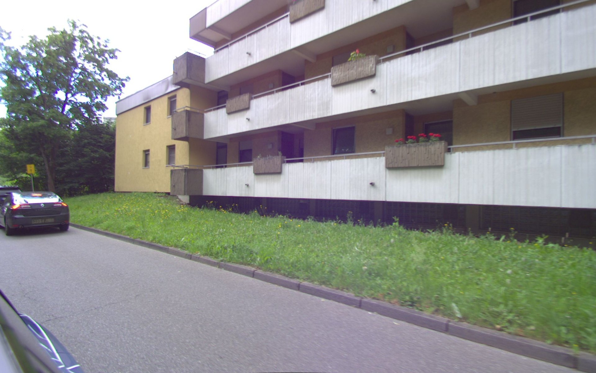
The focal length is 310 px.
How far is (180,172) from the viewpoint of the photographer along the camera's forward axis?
48.6 ft

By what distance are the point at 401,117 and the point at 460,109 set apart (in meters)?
1.77

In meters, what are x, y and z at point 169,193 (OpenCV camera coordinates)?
(-6.17, 0.38, 15.39)

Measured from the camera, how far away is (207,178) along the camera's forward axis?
15.0 m

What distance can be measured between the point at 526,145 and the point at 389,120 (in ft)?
12.6

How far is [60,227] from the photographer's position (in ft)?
37.5

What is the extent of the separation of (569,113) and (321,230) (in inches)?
258

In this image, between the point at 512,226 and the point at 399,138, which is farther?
the point at 399,138

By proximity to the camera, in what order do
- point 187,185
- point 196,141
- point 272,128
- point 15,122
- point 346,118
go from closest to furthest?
point 346,118 → point 272,128 → point 187,185 → point 196,141 → point 15,122

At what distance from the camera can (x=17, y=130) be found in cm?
2266

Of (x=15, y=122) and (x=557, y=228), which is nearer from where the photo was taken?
(x=557, y=228)

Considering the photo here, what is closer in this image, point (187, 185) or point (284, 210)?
point (284, 210)

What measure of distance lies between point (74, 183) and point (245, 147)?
719 inches

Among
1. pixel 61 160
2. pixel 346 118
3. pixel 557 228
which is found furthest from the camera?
pixel 61 160

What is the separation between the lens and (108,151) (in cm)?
2665

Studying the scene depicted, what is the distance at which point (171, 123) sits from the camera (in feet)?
50.9

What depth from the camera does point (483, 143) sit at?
8.60 m

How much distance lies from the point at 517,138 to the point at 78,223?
15222 mm

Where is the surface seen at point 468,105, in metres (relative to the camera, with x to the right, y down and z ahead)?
(5.01, -2.21, 8.87)

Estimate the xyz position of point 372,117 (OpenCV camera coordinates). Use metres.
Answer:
(2.77, -2.33, 10.88)

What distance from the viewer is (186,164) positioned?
16.2 m

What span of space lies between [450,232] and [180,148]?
45.3 feet

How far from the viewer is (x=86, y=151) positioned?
23.8 m
